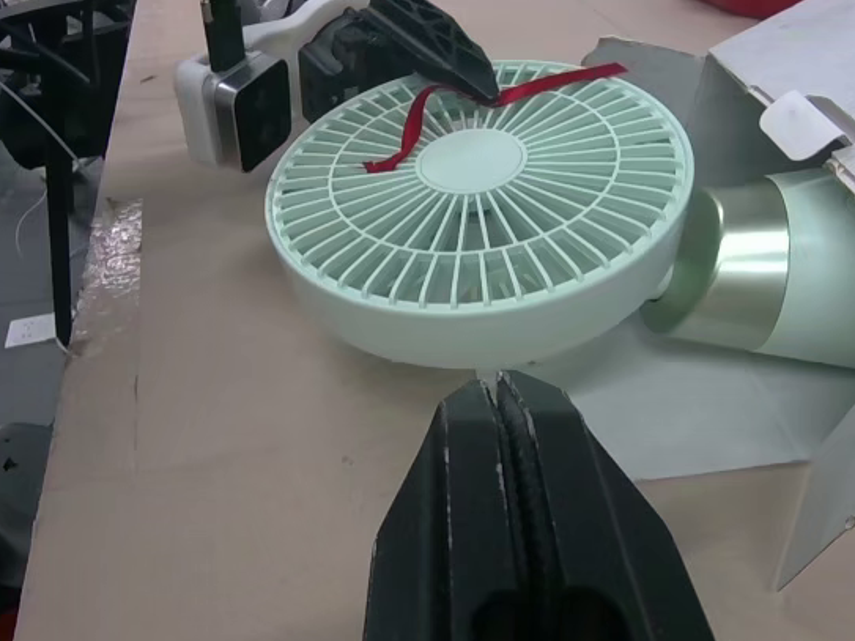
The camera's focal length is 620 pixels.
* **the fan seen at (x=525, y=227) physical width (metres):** 0.129
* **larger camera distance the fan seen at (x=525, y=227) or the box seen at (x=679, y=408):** box
